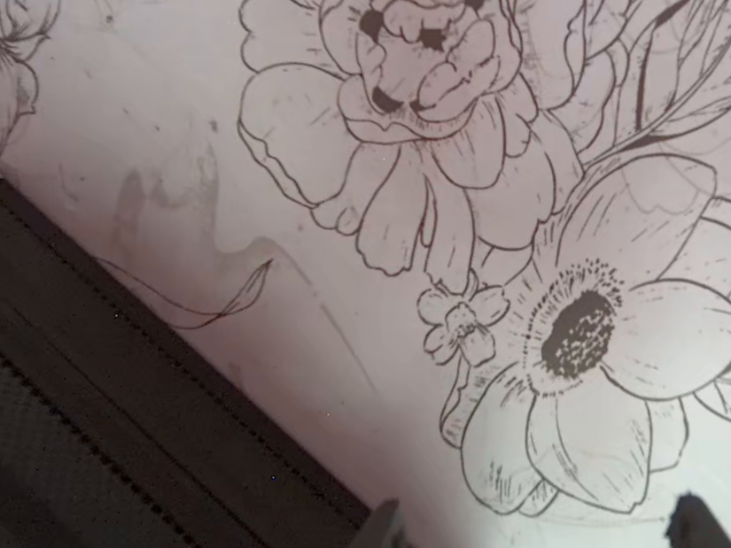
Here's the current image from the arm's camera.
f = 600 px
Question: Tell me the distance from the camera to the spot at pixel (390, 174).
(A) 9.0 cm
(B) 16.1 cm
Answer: B

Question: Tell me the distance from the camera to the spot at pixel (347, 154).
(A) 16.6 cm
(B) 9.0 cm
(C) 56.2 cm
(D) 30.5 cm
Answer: A

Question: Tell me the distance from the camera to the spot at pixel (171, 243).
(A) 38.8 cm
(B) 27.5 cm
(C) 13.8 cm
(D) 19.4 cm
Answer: D

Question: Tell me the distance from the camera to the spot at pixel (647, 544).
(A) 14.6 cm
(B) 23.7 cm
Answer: A

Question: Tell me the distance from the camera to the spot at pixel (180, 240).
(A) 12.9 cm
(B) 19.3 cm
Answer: B

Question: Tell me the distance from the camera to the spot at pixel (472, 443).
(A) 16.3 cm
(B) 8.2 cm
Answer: A

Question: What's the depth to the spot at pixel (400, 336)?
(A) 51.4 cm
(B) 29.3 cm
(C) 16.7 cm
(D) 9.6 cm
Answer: C

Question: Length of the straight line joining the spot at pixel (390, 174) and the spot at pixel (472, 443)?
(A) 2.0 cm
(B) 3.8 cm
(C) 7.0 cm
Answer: C

